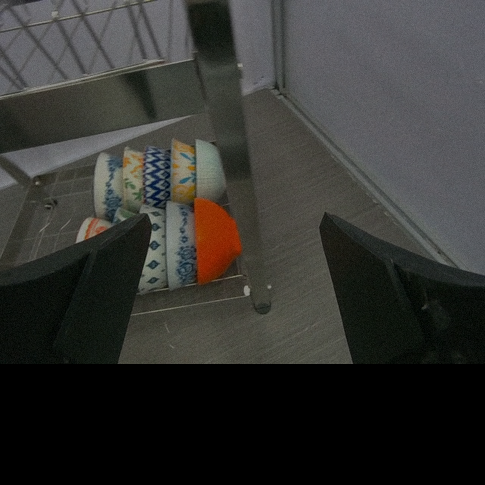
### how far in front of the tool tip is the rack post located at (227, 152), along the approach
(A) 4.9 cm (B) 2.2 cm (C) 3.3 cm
(A) 4.9 cm

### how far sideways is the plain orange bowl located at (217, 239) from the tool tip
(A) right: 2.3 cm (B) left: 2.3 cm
(B) left: 2.3 cm

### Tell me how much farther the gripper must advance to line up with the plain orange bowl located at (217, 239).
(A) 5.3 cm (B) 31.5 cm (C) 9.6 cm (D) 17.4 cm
(C) 9.6 cm

